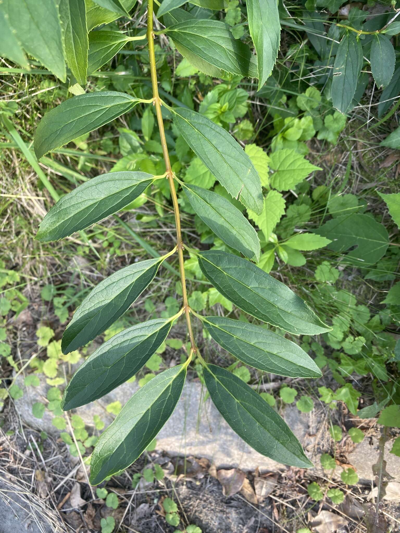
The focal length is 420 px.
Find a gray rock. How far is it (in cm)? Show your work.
Position in the image: (180, 427)
Edges: (17, 400), (312, 453)
Size in pixels = sqrt((312 - 17)^2 + (453 - 400)^2) = 300 px
True size ≈ 33.2 cm
Depth = focal length * true size / size in pixels = 420 * 33.2 / 300 = 46.5 cm
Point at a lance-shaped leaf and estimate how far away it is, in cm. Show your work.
Position in the image: (260, 293)
Edges: (198, 255), (324, 332)
Size in pixels = sqrt((324 - 198)^2 + (332 - 255)^2) = 148 px
True size ≈ 9.3 cm
Depth = focal length * true size / size in pixels = 420 * 9.3 / 148 = 26.4 cm
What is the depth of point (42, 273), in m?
0.51
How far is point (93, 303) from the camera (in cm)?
25.9
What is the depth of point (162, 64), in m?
0.39
